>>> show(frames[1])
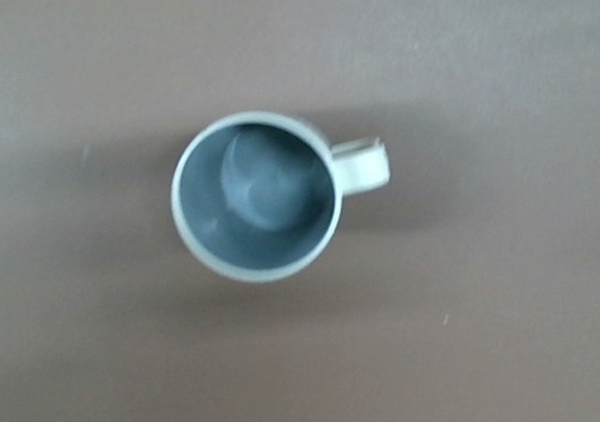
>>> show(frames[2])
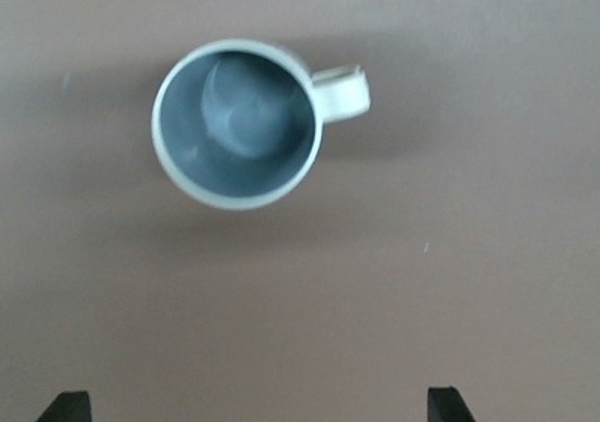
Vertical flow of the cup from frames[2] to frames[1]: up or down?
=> Down
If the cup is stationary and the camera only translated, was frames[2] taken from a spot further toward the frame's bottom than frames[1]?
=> Yes
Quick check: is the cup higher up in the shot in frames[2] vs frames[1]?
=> Yes
